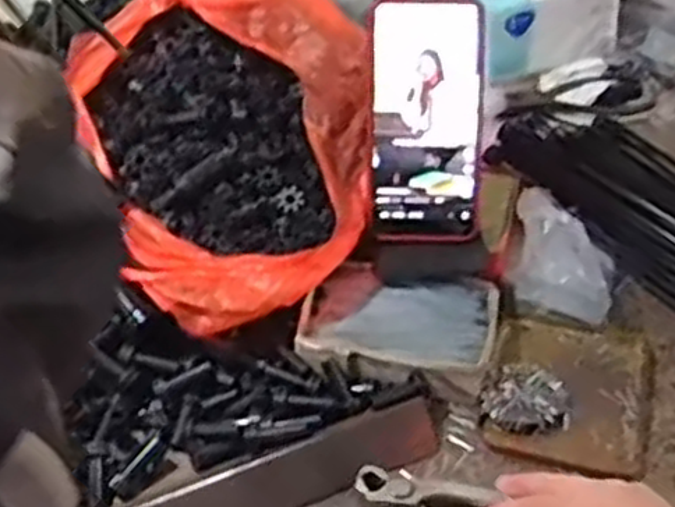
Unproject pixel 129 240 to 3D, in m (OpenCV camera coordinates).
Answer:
(-0.139, -0.009, 0.638)

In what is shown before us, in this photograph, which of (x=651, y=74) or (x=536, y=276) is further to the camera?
(x=651, y=74)

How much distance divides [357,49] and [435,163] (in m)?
0.104

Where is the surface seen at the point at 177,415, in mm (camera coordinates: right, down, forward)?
(-103, 105, 618)

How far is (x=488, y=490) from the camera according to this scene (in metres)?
0.571

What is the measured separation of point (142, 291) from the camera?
0.608 meters

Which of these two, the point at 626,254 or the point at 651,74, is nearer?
the point at 626,254

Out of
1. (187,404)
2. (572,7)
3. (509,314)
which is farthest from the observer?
(572,7)

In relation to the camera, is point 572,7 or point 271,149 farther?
point 572,7

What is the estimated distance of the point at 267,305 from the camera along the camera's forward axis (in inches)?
23.96

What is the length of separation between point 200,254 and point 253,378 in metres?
0.089

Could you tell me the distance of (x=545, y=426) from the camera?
61.5cm

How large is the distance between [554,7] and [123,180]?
45.4 cm

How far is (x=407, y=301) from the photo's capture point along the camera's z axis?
0.657 m

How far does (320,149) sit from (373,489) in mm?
233

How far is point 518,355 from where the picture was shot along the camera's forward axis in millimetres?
660

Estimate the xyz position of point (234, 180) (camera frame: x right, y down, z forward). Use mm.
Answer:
(-73, -52, 674)

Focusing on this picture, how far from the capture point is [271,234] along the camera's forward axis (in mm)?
665

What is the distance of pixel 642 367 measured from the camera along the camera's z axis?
65.4cm

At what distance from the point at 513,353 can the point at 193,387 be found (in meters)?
0.222

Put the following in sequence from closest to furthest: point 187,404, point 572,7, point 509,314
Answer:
1. point 187,404
2. point 509,314
3. point 572,7

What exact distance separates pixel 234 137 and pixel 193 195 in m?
0.058

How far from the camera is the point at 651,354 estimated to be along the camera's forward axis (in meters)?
0.661
